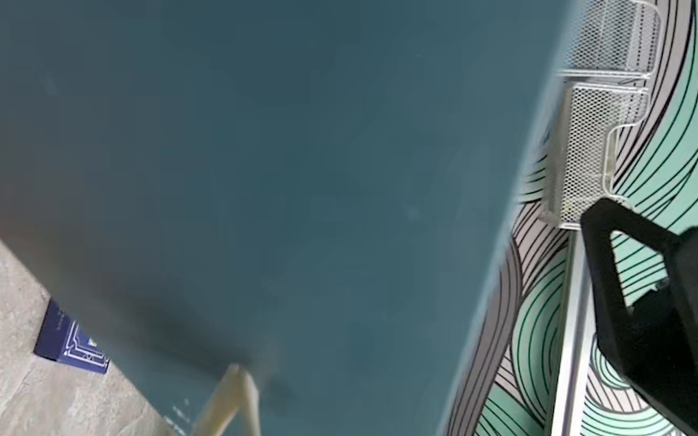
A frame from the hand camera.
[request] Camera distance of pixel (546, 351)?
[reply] 71.4 centimetres.
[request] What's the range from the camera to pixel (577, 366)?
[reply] 69.1 centimetres.
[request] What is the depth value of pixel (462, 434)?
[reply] 73.9 centimetres.
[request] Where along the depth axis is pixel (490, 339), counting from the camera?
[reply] 72.1 centimetres.
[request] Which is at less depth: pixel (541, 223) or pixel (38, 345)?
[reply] Pixel (38, 345).
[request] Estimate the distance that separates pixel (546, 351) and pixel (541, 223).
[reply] 14.8 centimetres.
